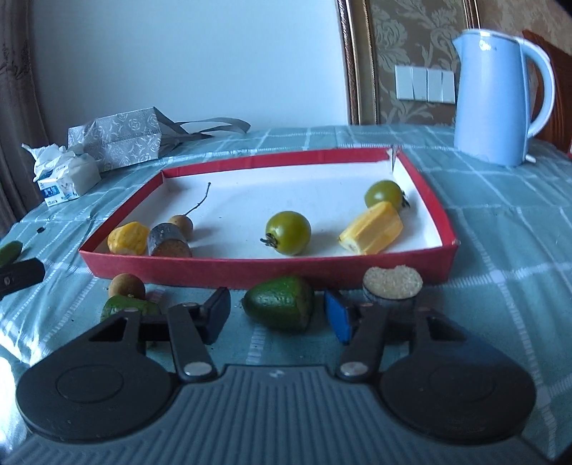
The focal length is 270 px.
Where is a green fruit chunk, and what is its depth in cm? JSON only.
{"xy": [279, 307], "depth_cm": 14.3}
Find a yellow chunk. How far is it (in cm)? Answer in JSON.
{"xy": [127, 238], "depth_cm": 22.9}
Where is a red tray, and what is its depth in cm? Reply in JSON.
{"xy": [268, 269], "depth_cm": 16.7}
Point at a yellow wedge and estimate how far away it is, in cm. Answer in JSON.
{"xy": [372, 233], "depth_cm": 19.1}
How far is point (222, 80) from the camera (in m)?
0.682
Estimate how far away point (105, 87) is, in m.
0.721
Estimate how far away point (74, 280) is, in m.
0.221
